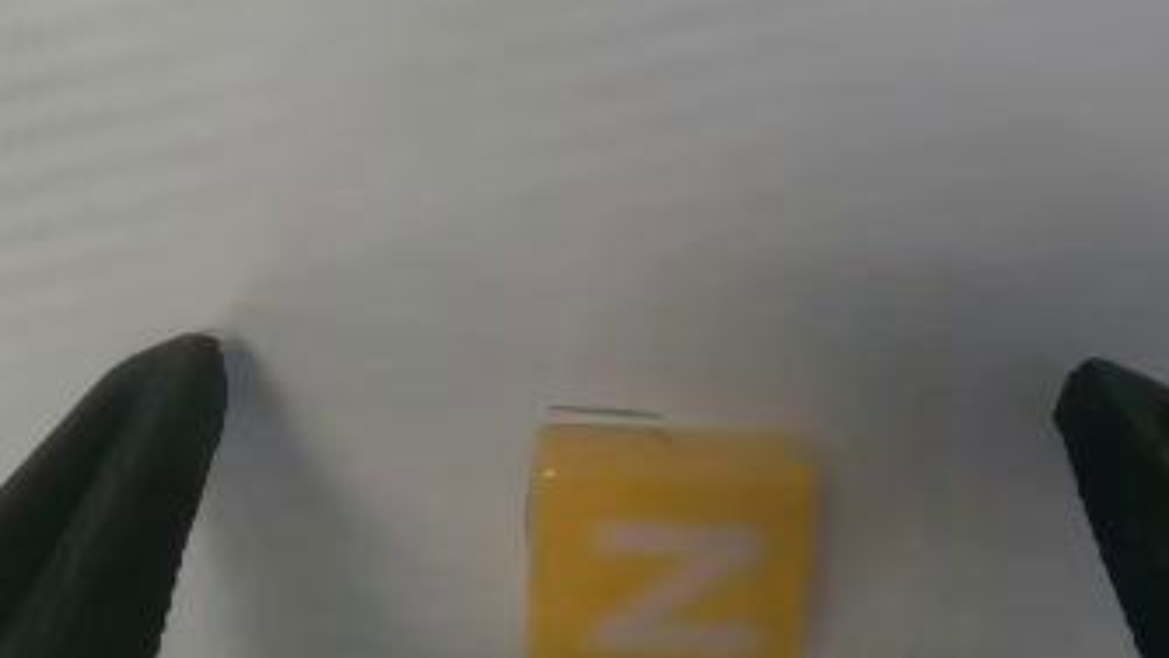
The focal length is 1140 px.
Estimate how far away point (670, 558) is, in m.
0.118
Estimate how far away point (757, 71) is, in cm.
11.6
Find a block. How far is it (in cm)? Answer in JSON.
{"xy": [673, 512], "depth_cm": 11.7}
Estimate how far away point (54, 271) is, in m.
0.122
